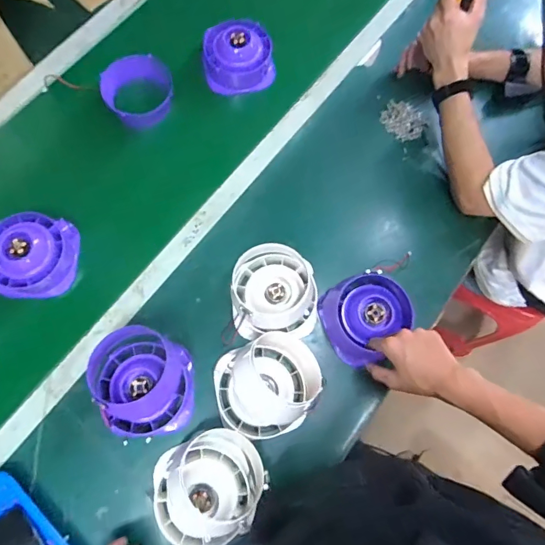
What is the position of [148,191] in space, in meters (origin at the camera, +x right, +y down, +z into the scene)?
(-0.292, -0.190, 0.947)

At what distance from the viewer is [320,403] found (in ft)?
2.238

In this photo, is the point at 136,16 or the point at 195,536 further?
the point at 136,16

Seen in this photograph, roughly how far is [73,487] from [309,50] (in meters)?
1.167

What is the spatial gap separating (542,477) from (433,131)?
583 mm

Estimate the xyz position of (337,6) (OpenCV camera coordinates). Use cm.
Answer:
(17.3, -71.0, 107.7)

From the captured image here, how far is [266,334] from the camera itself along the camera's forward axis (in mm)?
623

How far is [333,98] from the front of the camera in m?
0.794

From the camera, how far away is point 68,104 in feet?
2.592

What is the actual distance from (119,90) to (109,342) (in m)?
0.445

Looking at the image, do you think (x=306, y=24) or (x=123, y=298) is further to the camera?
(x=306, y=24)

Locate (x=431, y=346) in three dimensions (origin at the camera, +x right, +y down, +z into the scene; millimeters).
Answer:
(206, 96, 546)

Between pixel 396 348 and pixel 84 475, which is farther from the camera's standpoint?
pixel 84 475

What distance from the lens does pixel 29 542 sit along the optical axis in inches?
22.39

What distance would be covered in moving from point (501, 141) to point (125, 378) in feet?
2.642

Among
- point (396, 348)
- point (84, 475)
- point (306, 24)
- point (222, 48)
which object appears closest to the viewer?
point (396, 348)

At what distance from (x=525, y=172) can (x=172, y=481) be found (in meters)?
0.668

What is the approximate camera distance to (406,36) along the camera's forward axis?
86.1cm

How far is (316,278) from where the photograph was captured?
2.757 feet

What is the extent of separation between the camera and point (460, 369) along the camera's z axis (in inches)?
20.03

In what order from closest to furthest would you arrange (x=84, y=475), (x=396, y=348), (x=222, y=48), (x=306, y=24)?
(x=396, y=348)
(x=84, y=475)
(x=222, y=48)
(x=306, y=24)

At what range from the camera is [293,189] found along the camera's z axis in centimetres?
80.7

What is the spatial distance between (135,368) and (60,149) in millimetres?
507
